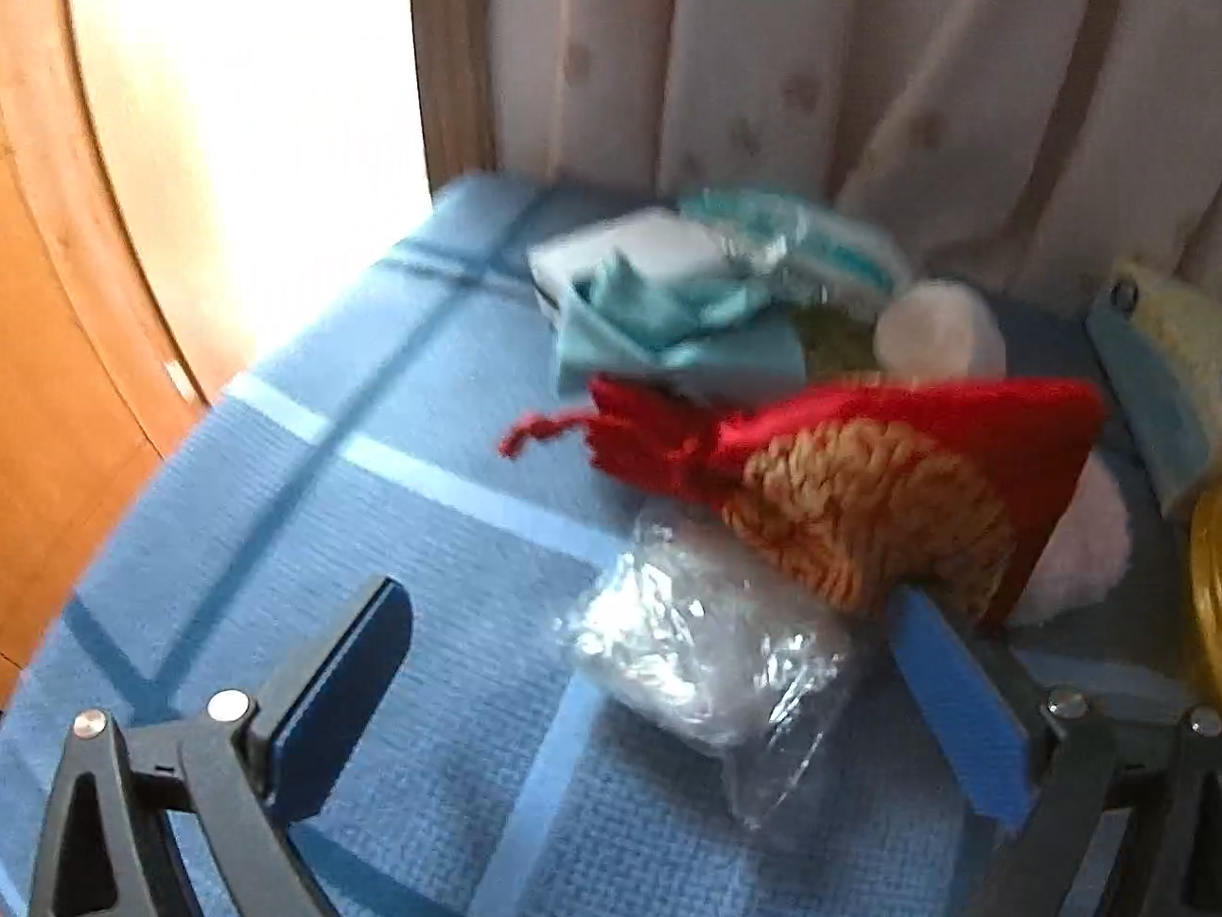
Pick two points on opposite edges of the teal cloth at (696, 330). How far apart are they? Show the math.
Physical size ≈ 6.2 cm
Endpoints: (558, 322), (797, 336)
Apparent size = √((797 − 558)² + (336 − 322)²) = 239 px
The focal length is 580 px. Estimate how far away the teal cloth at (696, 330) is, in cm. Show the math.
Depth = focal length × physical size / apparent size = 580 × 6.2 / 239 = 15.0 cm
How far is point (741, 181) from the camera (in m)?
0.266
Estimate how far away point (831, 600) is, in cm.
10.5
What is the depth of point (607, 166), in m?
0.279
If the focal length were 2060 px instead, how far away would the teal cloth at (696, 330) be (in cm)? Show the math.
Depth = focal length × physical size / apparent size = 2060 × 6.2 / 239 = 53.4 cm
